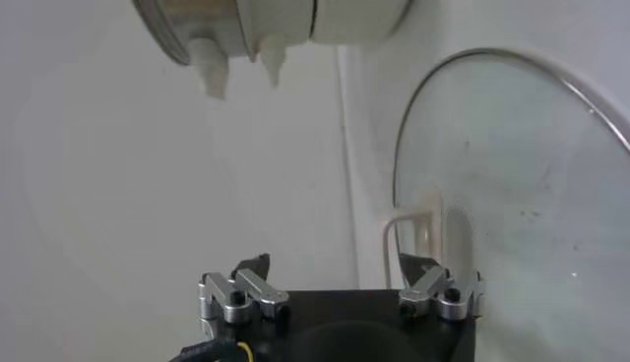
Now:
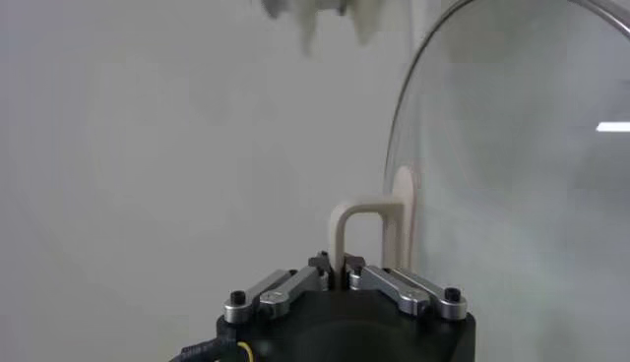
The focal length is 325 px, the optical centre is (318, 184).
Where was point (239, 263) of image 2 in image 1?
[180, 287]
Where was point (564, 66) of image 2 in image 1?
[430, 118]
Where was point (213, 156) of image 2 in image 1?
[147, 183]
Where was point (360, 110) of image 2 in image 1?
[293, 134]
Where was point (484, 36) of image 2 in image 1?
[383, 79]
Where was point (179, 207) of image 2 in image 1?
[114, 234]
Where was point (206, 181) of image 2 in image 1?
[141, 207]
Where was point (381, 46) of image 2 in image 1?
[309, 74]
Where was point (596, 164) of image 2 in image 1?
[452, 203]
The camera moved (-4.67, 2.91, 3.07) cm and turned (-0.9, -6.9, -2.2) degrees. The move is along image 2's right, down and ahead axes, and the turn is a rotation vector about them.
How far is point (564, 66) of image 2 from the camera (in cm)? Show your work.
Same point in image 1: (430, 118)
Lens distortion: small
With the camera's turn undone = (430, 118) rotated by (0.9, 6.9, 2.2) degrees = (479, 114)
Disparity in x = 479 − 564 = -85 px
Pixels from centre = 479 − 318 = 161 px
Depth = (focal length × move right − pixels from centre × move ahead) ÷ disparity = (325 × (-4.67) − 161 × 3.07) ÷ (-85) = (-1517.75 − 494.27) ÷ (-85) = -2012.02 ÷ (-85) = 23.7 cm
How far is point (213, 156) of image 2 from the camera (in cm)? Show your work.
Same point in image 1: (147, 183)
Lens distortion: small
With the camera's turn undone = (147, 183) rotated by (0.9, 6.9, 2.2) degrees = (194, 173)
Disparity in x = 194 − 213 = -19 px
Pixels from centre = 194 − 318 = -124 px
Depth = (focal length × move right − pixels from centre × move ahead) ÷ disparity = (325 × (-4.67) − (-124) × 3.07) ÷ (-19) = (-1517.75 − (-380.68)) ÷ (-19) = -1137.07 ÷ (-19) = 59.8 cm
